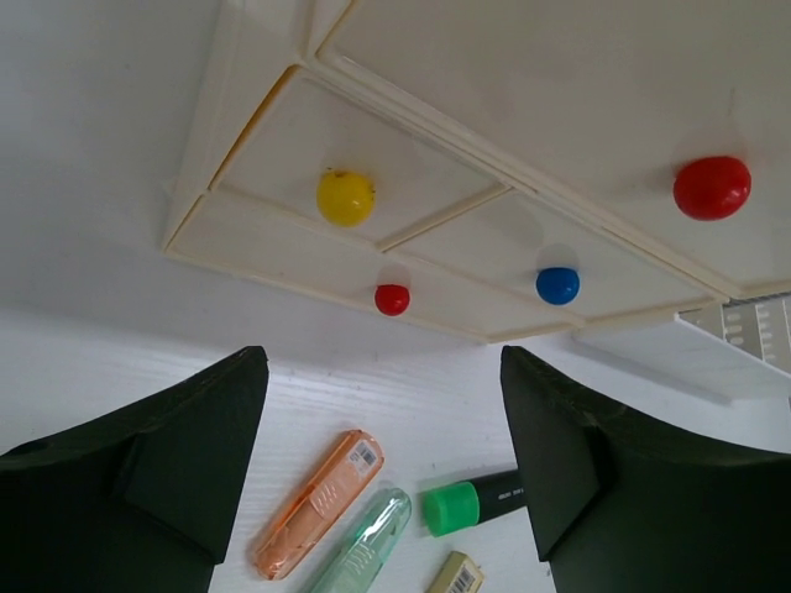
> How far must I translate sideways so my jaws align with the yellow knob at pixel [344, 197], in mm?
Left by 12 millimeters.
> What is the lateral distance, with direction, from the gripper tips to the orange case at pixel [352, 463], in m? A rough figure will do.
Left by 0.02 meters.
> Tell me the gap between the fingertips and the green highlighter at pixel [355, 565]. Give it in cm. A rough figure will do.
Around 16 centimeters.
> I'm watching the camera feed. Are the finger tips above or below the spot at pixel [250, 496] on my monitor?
Above.
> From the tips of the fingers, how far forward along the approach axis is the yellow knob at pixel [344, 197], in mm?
Around 43 millimeters.
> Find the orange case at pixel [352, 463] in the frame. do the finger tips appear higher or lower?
Higher.
